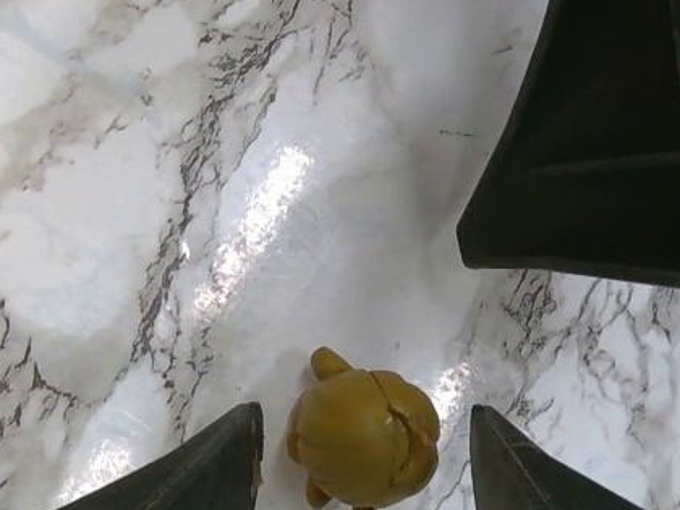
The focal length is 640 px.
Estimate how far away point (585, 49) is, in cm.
12.5
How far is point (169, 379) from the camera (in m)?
0.187
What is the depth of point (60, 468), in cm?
17.8
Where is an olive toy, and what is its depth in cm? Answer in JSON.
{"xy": [361, 441], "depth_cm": 16.3}
